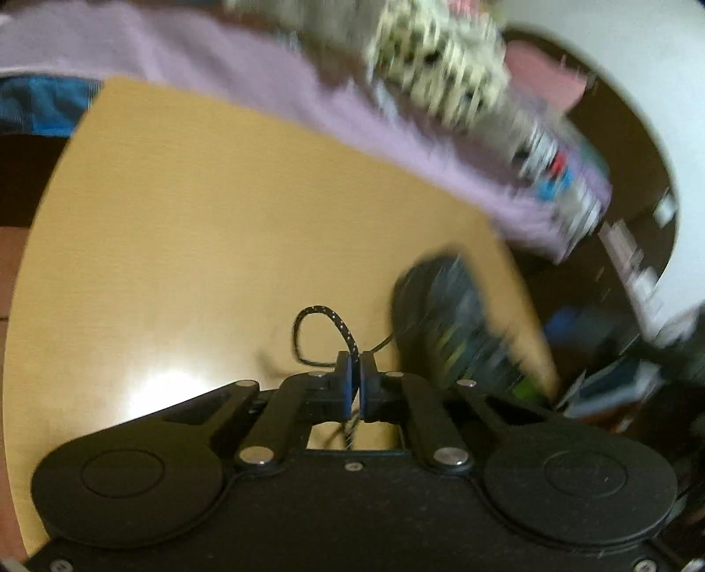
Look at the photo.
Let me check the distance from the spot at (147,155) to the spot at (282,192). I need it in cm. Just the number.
13.0
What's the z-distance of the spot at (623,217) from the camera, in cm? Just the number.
105.9
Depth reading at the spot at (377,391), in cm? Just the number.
10.7
